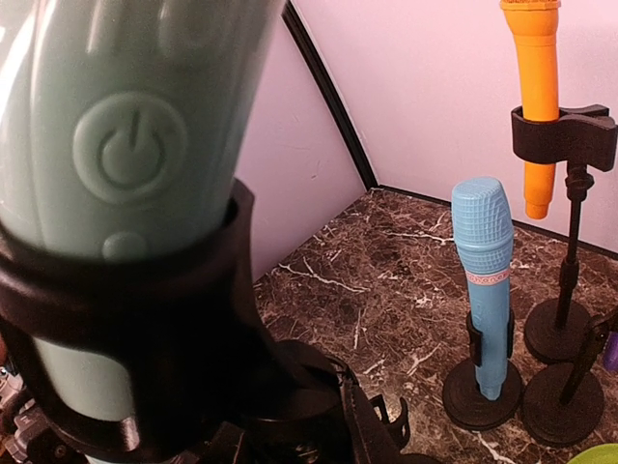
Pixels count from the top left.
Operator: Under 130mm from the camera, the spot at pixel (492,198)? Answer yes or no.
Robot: no
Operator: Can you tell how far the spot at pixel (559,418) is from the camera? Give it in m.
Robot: ~0.264m
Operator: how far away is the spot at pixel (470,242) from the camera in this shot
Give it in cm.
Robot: ~20.1cm
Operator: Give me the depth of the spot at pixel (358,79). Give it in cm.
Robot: ~72.6cm
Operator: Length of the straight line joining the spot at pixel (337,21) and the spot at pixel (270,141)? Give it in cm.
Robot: ~33.8cm
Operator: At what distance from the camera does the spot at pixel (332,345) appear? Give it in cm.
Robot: ~55.8cm
